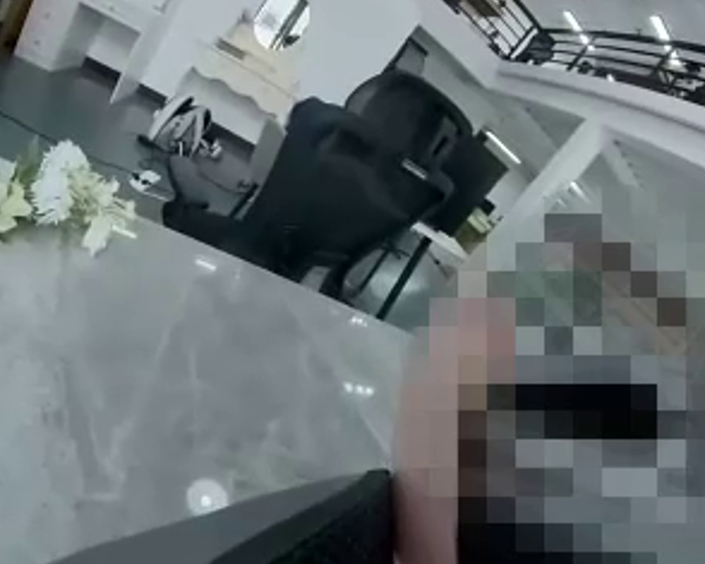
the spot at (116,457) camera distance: 27 cm
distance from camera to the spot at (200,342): 43 cm
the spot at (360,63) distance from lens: 314 cm
